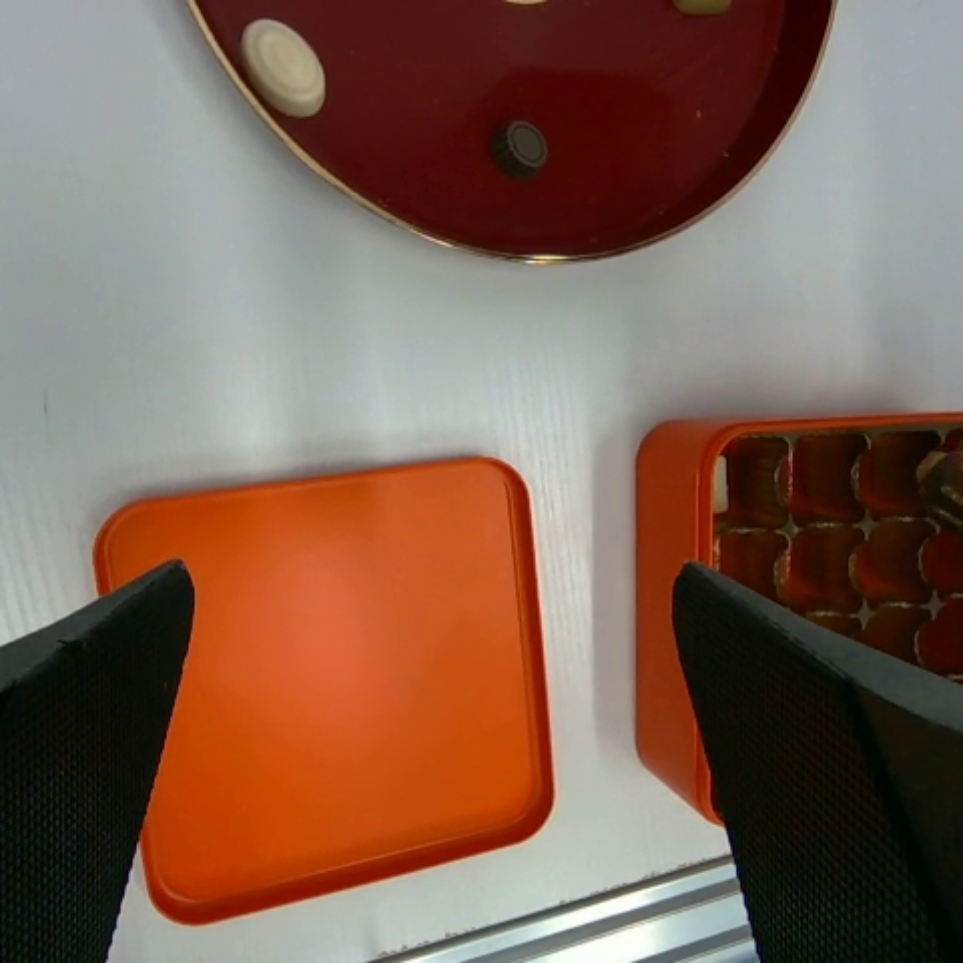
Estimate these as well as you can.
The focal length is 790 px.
Query: Picture the camera frozen in place: which way must the dark red plate near (659, 105) move to reach the horizontal centre of the image?
Result: left
Query: Would you say the gripper sits to the left of the orange lid? (yes/no)
Result: no
Query: Is a 0.2 m forward movement of the gripper going to undershoot the dark red plate near (659, 105) with the fingertips? (yes/no)
Result: yes
Query: Image-space vertical direction needed to move the orange lid onto the dark red plate near (659, 105): up or down?
Result: up
